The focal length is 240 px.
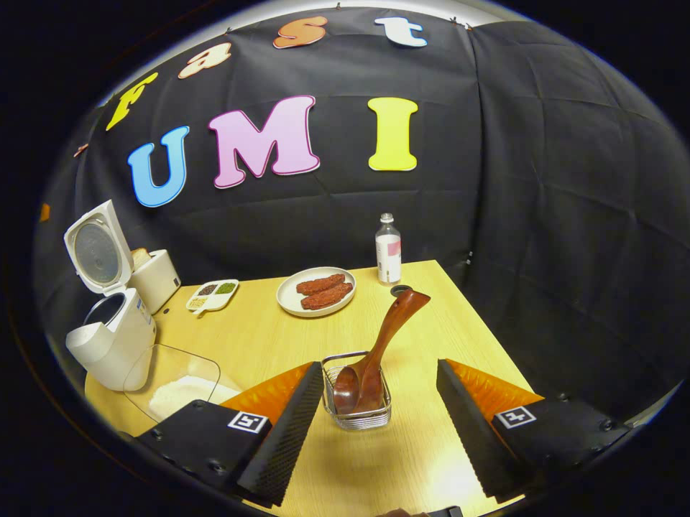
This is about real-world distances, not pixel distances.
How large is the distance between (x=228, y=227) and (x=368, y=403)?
28.04 inches

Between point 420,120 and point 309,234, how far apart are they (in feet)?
1.889

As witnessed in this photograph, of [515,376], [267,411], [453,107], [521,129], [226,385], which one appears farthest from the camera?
[453,107]

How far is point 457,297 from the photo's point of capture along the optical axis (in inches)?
18.14

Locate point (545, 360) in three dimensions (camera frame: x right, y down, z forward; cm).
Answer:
(69.4, 41.6, 49.6)

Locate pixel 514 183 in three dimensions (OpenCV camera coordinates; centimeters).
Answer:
(54.8, -29.3, 57.1)

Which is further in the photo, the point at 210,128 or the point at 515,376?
the point at 210,128

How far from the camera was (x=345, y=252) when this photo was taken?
777 millimetres

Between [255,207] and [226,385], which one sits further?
[255,207]

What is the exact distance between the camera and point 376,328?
1.388 feet

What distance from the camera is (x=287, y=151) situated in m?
0.620

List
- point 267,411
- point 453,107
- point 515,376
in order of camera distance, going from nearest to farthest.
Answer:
point 267,411, point 515,376, point 453,107

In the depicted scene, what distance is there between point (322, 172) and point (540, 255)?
75.1cm

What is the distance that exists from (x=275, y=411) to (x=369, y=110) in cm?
79.6

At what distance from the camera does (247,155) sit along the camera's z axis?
60.7 cm

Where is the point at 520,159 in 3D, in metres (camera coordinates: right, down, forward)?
(0.553, -0.382, 0.517)

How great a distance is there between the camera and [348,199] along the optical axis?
0.705 meters

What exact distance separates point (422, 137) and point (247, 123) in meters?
0.570

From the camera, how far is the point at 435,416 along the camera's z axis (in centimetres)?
21.6

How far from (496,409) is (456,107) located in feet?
3.039

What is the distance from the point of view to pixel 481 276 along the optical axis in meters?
0.795

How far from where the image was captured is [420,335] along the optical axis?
14.77 inches

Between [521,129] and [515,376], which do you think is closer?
[515,376]
